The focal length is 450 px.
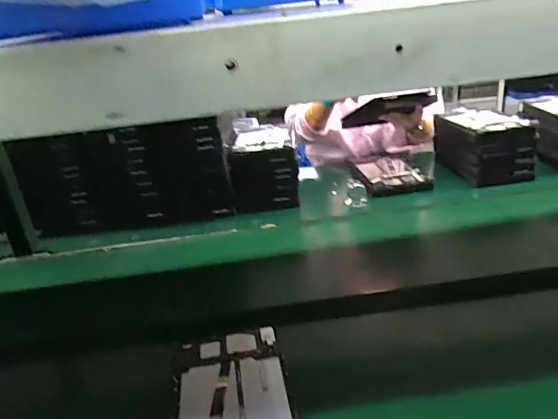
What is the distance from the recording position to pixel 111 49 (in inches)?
10.21

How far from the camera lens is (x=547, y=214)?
103.6 cm

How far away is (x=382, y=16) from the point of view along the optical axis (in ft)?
0.879

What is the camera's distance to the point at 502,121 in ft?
3.692

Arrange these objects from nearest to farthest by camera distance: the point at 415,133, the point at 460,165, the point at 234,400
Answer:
the point at 234,400, the point at 460,165, the point at 415,133

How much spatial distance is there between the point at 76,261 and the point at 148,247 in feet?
0.568

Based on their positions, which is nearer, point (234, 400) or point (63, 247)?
point (234, 400)

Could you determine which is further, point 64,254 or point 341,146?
point 341,146

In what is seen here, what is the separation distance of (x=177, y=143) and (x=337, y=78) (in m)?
0.781

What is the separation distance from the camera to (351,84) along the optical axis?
27.8cm

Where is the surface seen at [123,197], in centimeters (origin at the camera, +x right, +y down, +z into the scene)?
(-36.6, -2.9, 105.2)

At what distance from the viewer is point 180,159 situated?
3.383 feet

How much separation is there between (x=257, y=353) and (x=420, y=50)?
1.554 feet

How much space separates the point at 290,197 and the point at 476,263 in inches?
18.67

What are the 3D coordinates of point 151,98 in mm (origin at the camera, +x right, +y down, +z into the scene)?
(-77, -67, 272)

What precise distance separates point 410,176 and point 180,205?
1.894ft

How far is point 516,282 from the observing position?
32.55 inches

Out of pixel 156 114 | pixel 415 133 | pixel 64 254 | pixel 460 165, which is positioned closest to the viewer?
pixel 156 114

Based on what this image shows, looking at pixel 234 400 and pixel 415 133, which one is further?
pixel 415 133

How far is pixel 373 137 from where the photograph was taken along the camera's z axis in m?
1.323

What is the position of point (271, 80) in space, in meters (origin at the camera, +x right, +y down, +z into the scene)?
(-0.005, -0.078, 0.271)

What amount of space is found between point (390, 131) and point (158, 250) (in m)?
0.764

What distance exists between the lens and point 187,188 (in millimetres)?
1060
